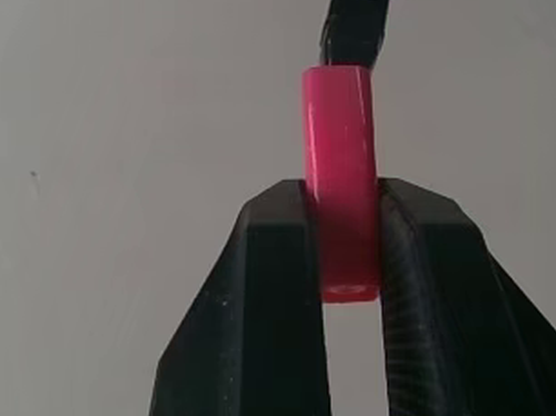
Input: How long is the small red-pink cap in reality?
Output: close to 3.2 cm
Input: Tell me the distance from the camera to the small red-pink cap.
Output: It's 9.5 cm away.
